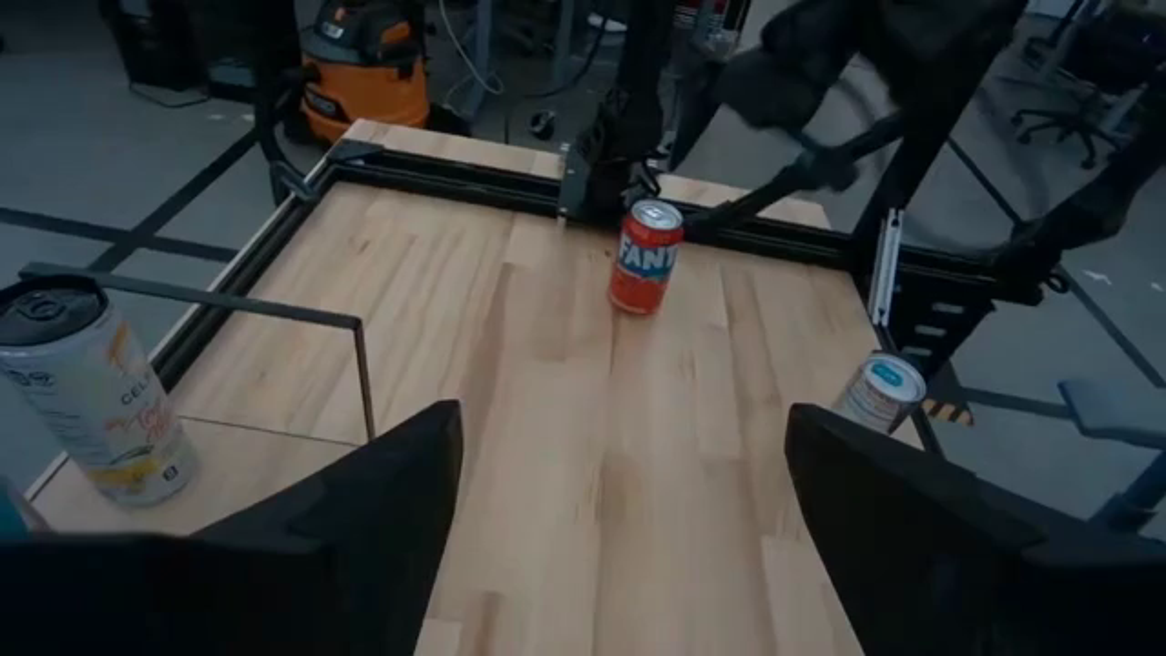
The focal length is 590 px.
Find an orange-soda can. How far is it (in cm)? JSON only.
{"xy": [647, 259], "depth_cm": 63.0}
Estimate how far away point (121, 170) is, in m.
2.180
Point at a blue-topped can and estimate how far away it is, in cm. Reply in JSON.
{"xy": [884, 390], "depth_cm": 46.5}
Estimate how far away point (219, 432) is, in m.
0.440
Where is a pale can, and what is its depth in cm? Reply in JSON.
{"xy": [92, 410], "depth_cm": 32.3}
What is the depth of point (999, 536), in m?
0.063
